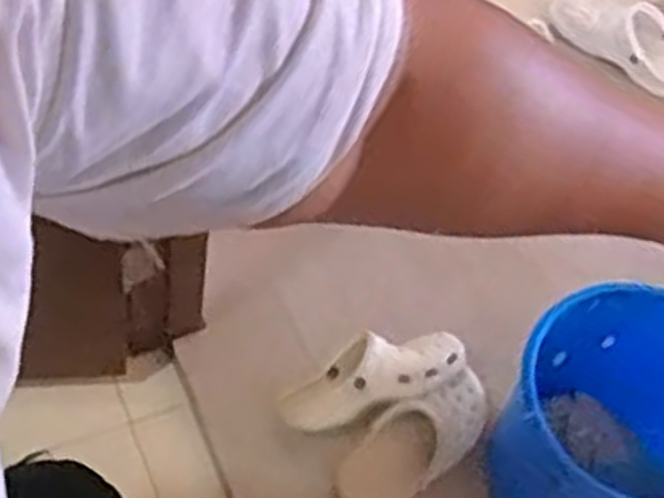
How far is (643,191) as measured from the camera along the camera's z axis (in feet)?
1.423

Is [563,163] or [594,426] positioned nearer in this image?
[563,163]

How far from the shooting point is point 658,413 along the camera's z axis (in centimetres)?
128.5

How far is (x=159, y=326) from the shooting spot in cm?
135.1

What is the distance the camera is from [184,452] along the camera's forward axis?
1.304 m

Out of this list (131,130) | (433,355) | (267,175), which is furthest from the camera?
(433,355)

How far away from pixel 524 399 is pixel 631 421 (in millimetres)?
200

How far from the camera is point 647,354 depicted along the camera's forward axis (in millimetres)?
1266

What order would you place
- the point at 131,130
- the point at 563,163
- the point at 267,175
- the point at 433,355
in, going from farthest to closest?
the point at 433,355 → the point at 563,163 → the point at 267,175 → the point at 131,130

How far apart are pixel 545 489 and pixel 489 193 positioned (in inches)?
34.29

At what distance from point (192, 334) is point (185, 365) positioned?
43 mm

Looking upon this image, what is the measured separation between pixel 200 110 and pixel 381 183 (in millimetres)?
134

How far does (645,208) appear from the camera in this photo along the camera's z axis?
44.0 cm

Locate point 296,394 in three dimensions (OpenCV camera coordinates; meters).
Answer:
(-0.047, 0.191, 1.312)

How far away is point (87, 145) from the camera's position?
236 millimetres

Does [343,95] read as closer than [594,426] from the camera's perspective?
Yes

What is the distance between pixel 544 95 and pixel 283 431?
3.173 ft

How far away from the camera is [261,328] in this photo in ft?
4.540

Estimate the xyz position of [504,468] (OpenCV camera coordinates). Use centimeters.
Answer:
(20.4, 26.4, 122.2)

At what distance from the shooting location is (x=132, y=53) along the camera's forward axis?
0.225m

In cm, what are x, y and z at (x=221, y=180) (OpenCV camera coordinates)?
(-3.3, -2.0, 29.1)

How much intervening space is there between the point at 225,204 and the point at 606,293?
0.967 metres

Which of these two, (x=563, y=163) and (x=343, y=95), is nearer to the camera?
(x=343, y=95)
